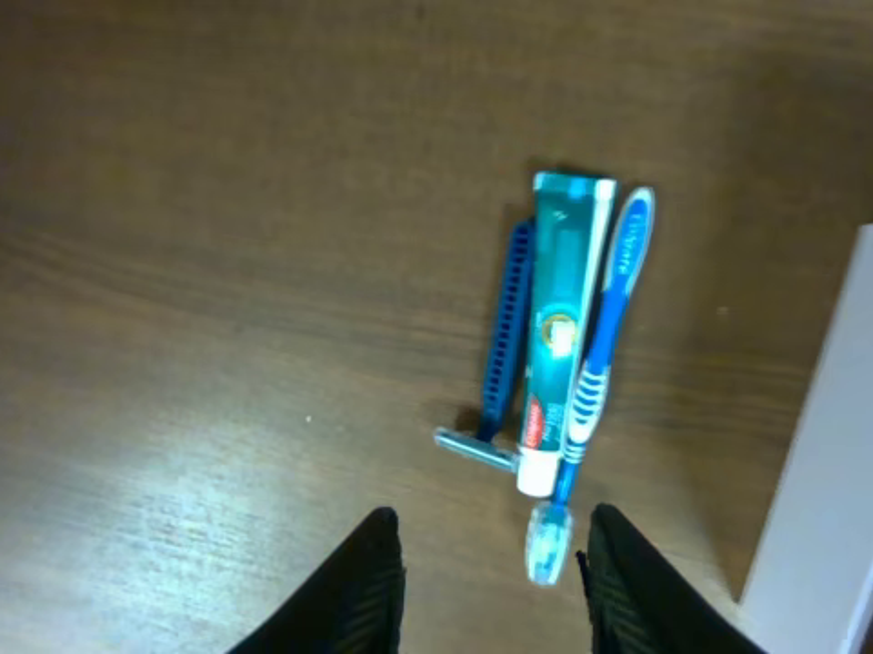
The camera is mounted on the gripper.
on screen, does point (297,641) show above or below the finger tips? Below.
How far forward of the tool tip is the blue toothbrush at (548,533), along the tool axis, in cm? 13.7 cm.
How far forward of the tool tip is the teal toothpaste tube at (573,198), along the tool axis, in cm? 18.9 cm.
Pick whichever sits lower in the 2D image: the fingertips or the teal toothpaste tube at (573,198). The fingertips.
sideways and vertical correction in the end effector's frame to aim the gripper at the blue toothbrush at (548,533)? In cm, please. 2.3 cm right and 13.8 cm down.
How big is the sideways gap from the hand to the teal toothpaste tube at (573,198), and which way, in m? 0.033 m right.
